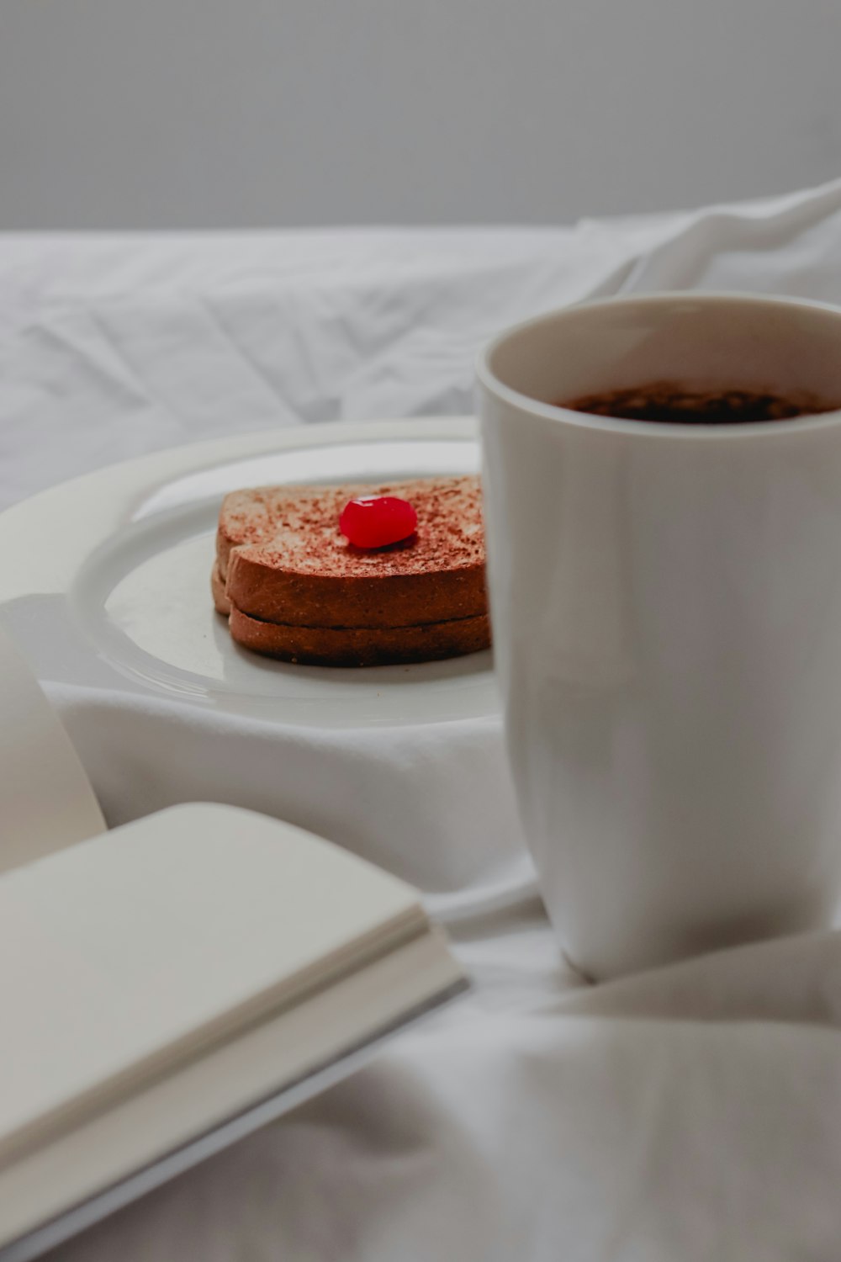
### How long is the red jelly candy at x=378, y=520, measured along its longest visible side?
22 mm

